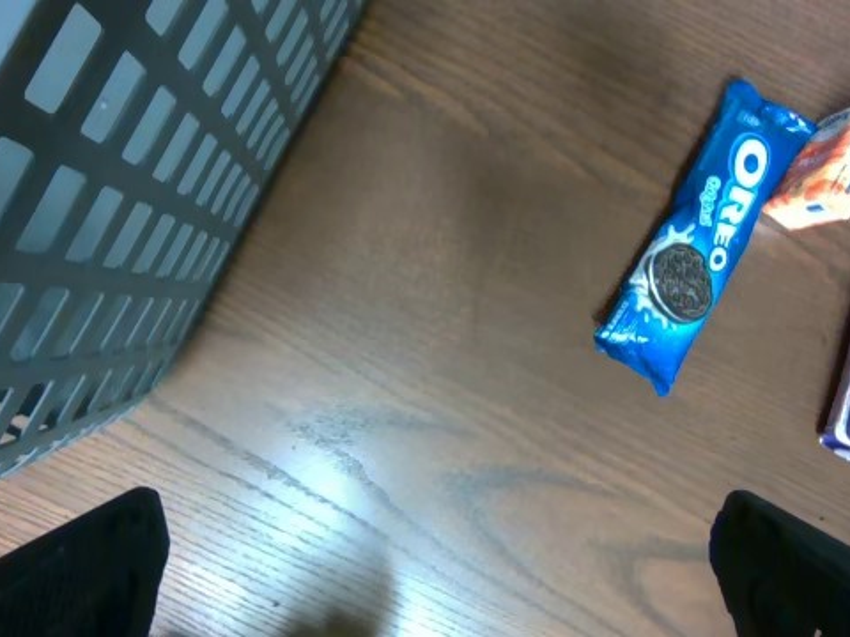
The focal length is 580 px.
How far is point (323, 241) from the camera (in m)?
0.371
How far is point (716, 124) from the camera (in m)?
0.360
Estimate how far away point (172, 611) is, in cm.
36.1
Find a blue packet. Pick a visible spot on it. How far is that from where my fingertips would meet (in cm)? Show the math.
Where the fingertips would meet: pixel (430, 522), depth: about 9.5 cm
Blue packet: pixel (760, 133), depth: about 35.1 cm
Forward = object depth - fingertip depth = 35.1 - 9.5 = 25.6 cm
Right of the fingertips: about 20.0 cm
Down from the fingertips: about -14.8 cm
Straight-line distance = sqrt(forward^2 + right^2 + down^2) = sqrt(25.6^2 + 20.0^2 + (-14.8)^2) = 35.7 cm
